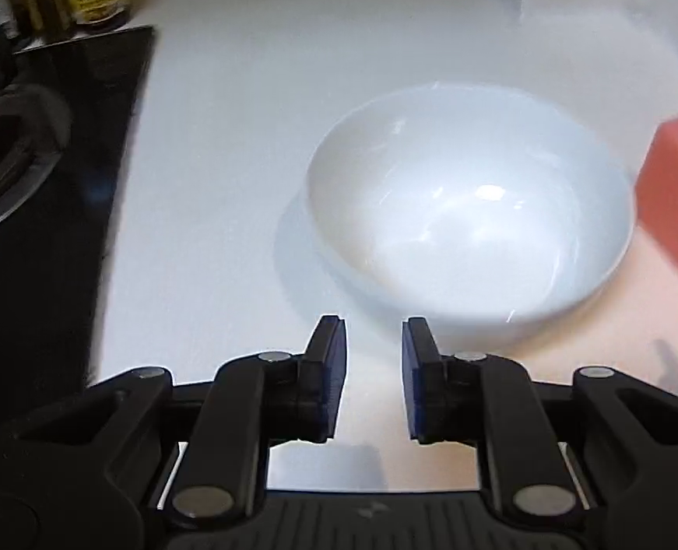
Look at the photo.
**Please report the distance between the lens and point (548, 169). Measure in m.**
0.307m.

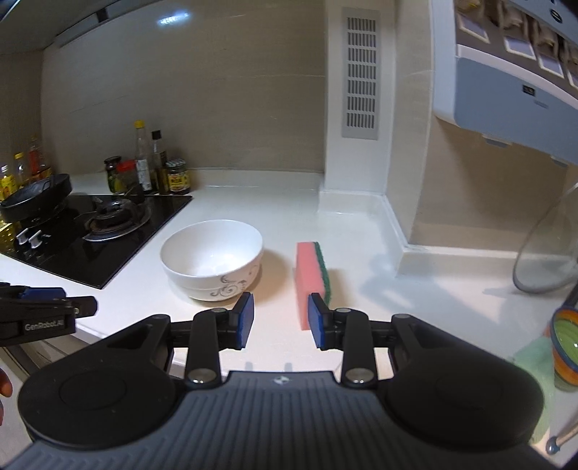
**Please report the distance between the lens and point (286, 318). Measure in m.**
0.360m.

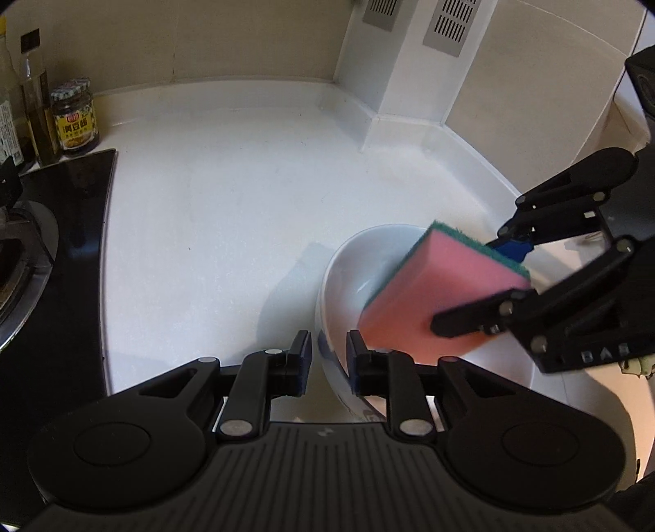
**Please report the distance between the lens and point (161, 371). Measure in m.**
0.184m.

